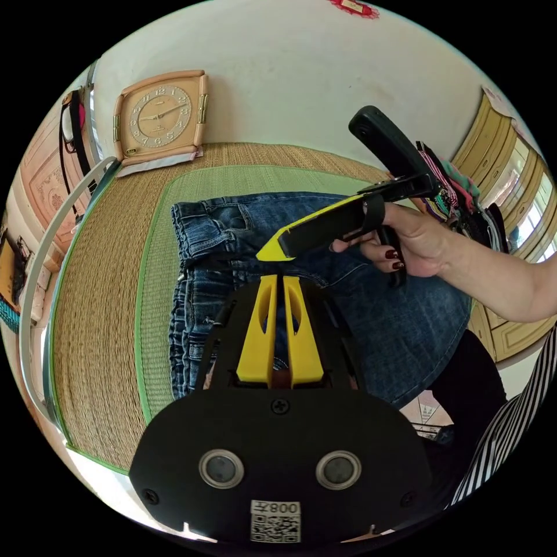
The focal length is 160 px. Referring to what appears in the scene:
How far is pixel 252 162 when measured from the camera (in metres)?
0.48

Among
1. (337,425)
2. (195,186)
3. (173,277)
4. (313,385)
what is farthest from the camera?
(195,186)

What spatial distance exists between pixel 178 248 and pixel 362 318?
13.95 inches

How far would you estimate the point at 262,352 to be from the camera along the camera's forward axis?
7.2 centimetres

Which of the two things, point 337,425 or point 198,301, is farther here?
point 198,301

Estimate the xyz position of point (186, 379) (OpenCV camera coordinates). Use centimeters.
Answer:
(-11.2, 11.3, 15.5)

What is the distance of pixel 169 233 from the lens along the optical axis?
0.29 m

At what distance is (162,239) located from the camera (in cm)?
27.6

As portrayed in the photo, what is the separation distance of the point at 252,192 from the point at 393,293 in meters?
0.42

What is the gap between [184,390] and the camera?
0.497ft

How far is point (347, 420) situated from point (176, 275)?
0.30 metres

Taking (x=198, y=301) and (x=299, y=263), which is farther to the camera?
(x=299, y=263)

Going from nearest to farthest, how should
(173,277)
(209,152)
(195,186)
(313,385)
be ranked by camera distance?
1. (313,385)
2. (173,277)
3. (195,186)
4. (209,152)

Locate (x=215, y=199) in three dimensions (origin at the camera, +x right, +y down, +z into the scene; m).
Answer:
(-0.146, -0.189, 0.319)

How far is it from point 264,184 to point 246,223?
0.633 ft

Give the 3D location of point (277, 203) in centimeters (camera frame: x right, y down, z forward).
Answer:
(-1.0, -19.9, 37.7)

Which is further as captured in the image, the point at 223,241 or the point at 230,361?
the point at 223,241

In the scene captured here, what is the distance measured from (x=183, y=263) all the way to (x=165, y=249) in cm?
6.6

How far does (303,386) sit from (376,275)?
30.2cm

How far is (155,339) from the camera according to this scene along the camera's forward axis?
7.66 inches

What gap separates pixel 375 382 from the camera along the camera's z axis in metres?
0.21

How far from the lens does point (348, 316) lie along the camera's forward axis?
0.837 feet

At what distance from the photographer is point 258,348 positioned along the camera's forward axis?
73 millimetres
